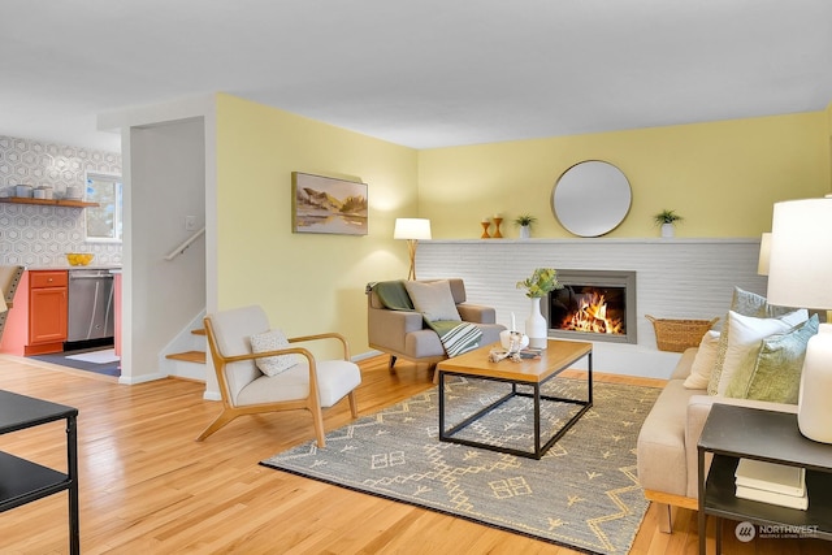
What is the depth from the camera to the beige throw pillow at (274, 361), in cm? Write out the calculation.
Opposite edges: (261, 332), (281, 373)
Physical span parallel to the image plane ~ 27.8 cm
Apparent span = sqrt((281 - 261)**2 + (373 - 332)**2) = 46 px
Focal length ~ 580 px
Depth = focal length * physical span / apparent span = 580 * 27.8 / 46 = 350.5 cm
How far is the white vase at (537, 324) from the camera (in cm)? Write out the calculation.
Opposite edges: (536, 297), (536, 349)
Physical span parallel to the image plane ~ 36.1 cm
Apparent span = 349 - 297 = 52 px
Depth = focal length * physical span / apparent span = 580 * 36.1 / 52 = 402.7 cm
